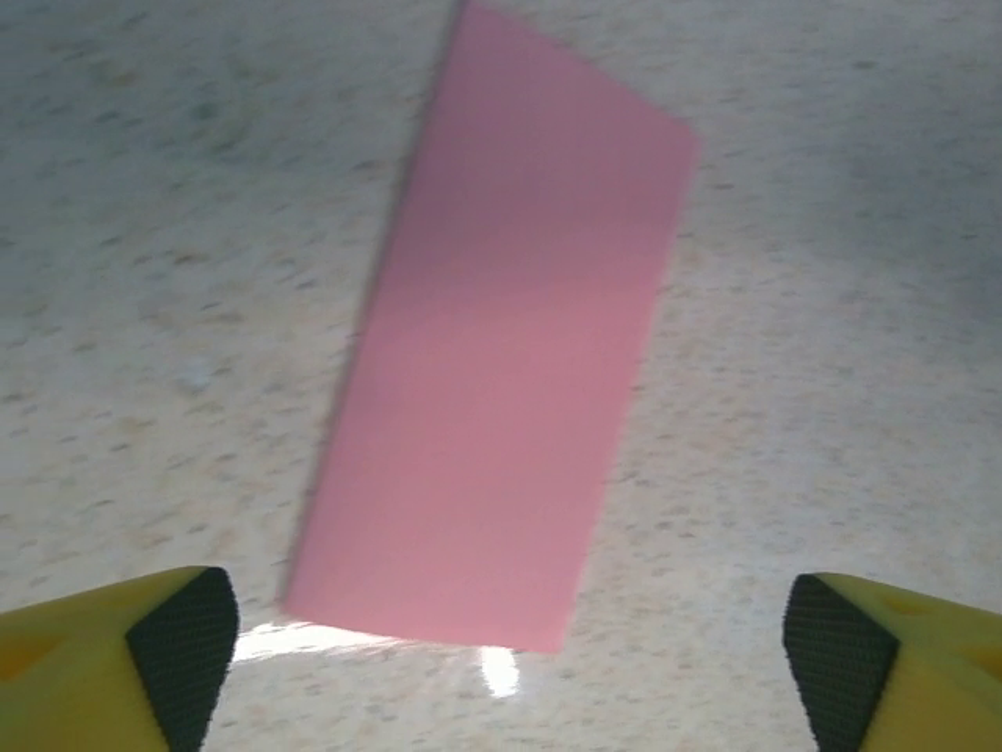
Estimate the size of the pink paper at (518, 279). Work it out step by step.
Actual span ≈ 19.7 cm
Opposite edges: (419, 637), (580, 59)
Span in the image = √((580 − 419)² + (637 − 59)²) = 600 px
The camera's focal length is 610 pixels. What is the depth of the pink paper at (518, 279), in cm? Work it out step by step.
Depth = focal length × actual span / span in the image = 610 × 19.7 / 600 = 20.0 cm
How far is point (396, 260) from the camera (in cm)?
18.3
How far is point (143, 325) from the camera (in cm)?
15.8
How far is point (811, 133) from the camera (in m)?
0.245
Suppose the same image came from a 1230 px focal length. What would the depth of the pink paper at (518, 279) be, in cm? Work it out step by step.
Depth = focal length × actual span / span in the image = 1230 × 19.7 / 600 = 40.4 cm
